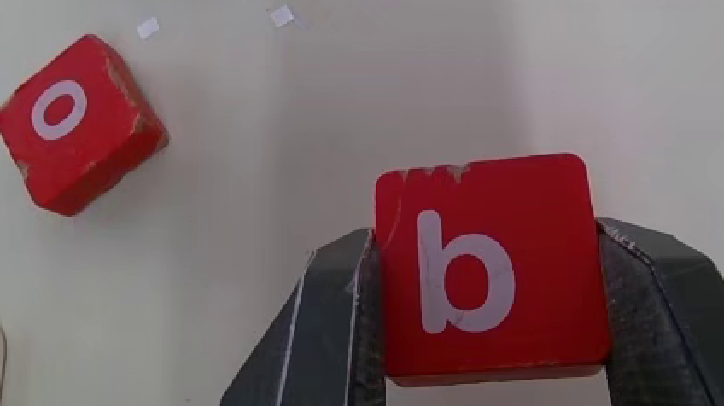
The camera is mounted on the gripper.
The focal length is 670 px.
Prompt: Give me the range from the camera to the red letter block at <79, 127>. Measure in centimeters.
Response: 13.8 centimeters

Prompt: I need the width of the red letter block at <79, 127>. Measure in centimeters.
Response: 3.0 centimeters

